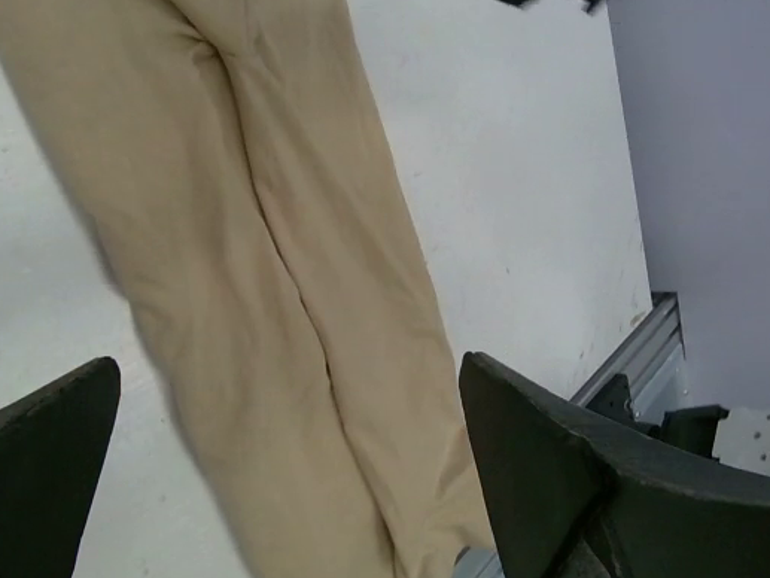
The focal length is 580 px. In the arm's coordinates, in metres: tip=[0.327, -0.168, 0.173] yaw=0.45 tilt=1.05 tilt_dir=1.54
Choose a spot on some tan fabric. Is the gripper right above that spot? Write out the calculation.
Tan fabric: pixel (175, 43)
Spot straight below the gripper: (82, 326)
Offset right in the image: about 0.043 m
Offset up in the image: about 0.147 m
Image right, in the arm's axes = (cos(yaw), sin(yaw)) = (cos(0.45), sin(0.45)) = (0.900, 0.435)
Image up, in the arm's axes = (-sin(yaw), cos(yaw)) = (-0.435, 0.900)
Move = offset right * image right + offset up * image up = 0.043 * (0.900, 0.435) + 0.147 * (-0.435, 0.900) = (-0.025, 0.151) m
Goal = tip + move = (0.327, -0.168) + (-0.025, 0.151) = (0.302, -0.017) m
Distance to move = sqrt((-0.025)^2 + 0.151^2) = 0.153 m
Lined up (within 0.02 m)? 0.153 >= 0.02, so no
